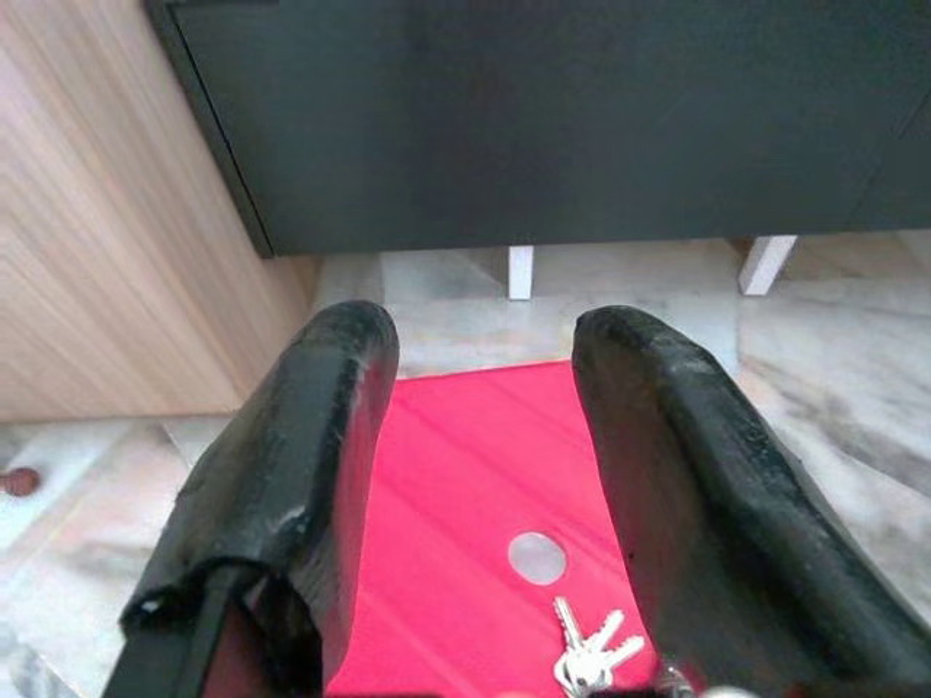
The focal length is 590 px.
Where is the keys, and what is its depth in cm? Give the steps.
Pixel: (591, 655)
Endpoints: (565, 647), (642, 647)
Size in the image = 642 - 565 = 77 px
Physical size: about 3.9 cm
Distance = focal length * physical size / size in the image = 590 * 3.9 / 77 = 29.9 cm
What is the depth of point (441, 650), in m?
0.304
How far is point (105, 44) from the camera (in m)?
0.471
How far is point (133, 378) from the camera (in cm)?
73.8
